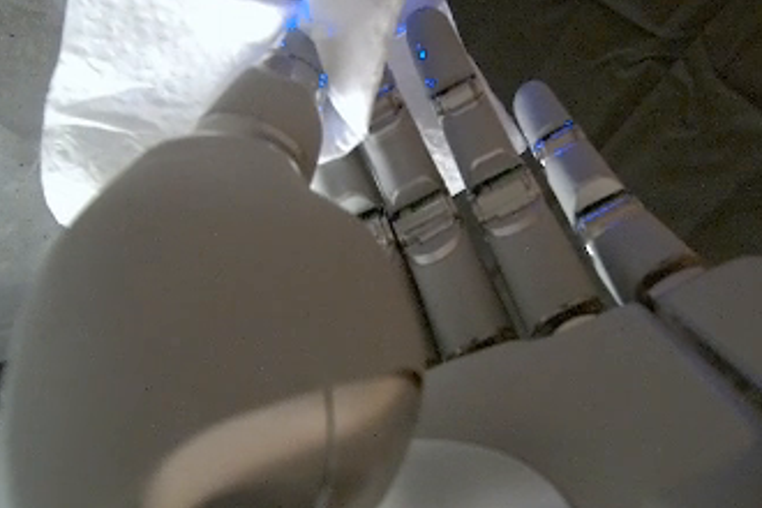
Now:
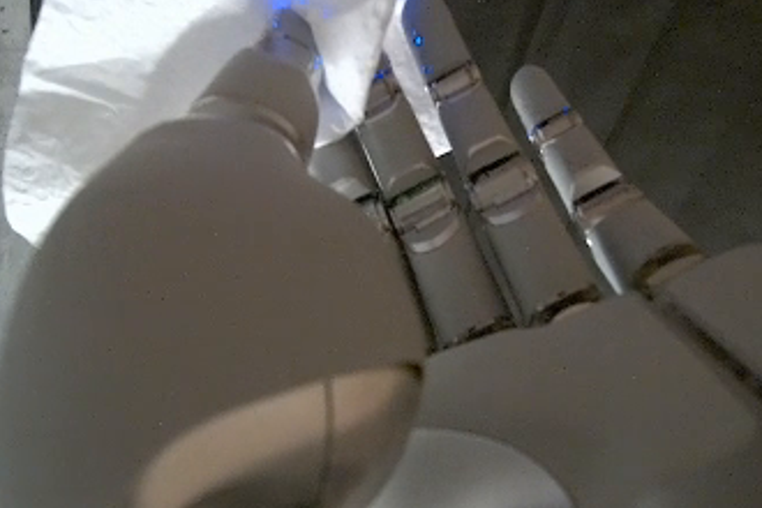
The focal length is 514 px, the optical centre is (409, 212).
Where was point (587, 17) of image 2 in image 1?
[645, 168]
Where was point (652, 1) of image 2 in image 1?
[713, 179]
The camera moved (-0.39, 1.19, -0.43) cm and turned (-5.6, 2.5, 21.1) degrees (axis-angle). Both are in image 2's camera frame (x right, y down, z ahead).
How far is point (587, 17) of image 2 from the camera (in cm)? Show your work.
Same point in image 1: (645, 168)
Lens distortion: small, but non-square pixels can throw off triangulation
Depth ≈ 47.5 cm
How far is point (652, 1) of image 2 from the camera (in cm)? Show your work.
Same point in image 1: (713, 179)
Lens distortion: small, but non-square pixels can throw off triangulation
Depth ≈ 45.0 cm
